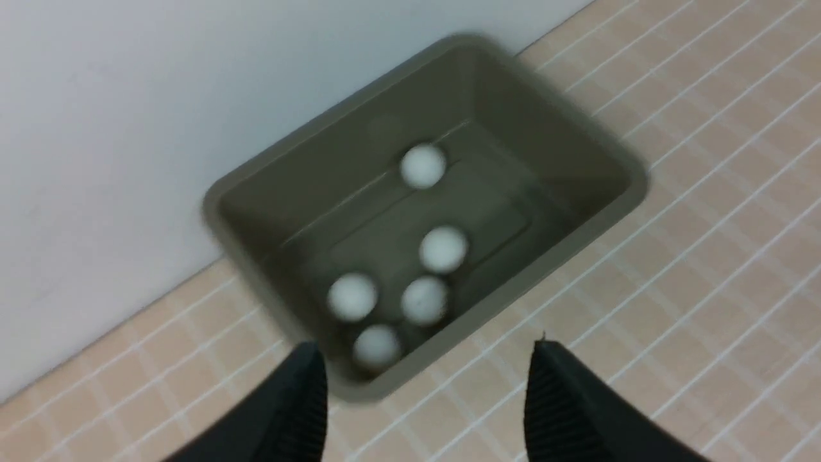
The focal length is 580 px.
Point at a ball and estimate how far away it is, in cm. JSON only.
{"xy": [423, 165], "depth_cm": 53.2}
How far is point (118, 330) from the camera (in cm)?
52.4
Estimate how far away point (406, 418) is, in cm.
46.7
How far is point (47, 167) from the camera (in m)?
0.37
